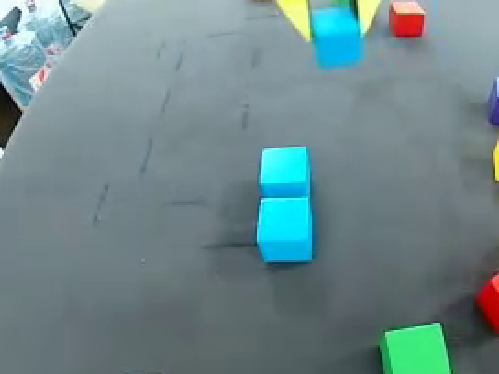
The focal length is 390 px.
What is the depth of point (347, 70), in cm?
33.5
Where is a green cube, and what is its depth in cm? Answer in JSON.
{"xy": [415, 354], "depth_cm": 18.5}
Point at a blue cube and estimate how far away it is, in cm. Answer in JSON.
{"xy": [283, 217], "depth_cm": 23.1}
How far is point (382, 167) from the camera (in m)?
0.28
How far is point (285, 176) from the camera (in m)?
0.24
